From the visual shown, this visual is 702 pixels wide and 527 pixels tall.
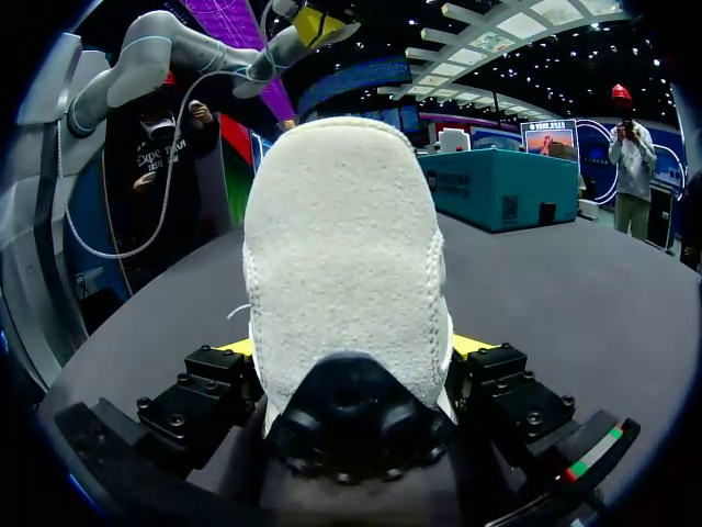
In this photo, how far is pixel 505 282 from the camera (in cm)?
20.0

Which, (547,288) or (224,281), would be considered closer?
(547,288)

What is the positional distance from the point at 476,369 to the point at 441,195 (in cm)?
51.3

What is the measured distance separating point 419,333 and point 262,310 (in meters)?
0.04

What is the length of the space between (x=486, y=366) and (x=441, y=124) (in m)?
7.79

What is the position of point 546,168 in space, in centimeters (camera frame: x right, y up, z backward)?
(36.4, 16.1, -31.1)

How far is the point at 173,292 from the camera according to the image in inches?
9.81

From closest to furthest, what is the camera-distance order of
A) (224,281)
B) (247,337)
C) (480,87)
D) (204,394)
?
1. (204,394)
2. (247,337)
3. (224,281)
4. (480,87)

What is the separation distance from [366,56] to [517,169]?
7.52 metres

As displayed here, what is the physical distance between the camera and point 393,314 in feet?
0.19

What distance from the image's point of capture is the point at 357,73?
5.42 m

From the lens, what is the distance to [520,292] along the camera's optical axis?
0.18 metres

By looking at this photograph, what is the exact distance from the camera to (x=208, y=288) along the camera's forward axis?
25.6 cm

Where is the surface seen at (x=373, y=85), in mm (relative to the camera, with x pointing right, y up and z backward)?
(513, 4980, -5618)

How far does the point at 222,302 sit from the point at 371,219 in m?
0.23

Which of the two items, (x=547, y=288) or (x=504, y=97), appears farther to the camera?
(x=504, y=97)

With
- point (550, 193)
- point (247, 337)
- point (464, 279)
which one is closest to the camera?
point (247, 337)

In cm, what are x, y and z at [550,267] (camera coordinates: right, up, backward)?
(23.3, -1.8, -20.7)

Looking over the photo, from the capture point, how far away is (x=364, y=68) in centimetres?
534.3

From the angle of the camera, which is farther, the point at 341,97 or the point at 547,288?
the point at 341,97

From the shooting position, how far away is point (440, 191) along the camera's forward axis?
52.0cm

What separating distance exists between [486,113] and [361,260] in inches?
348.74

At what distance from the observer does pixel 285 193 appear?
0.199 ft
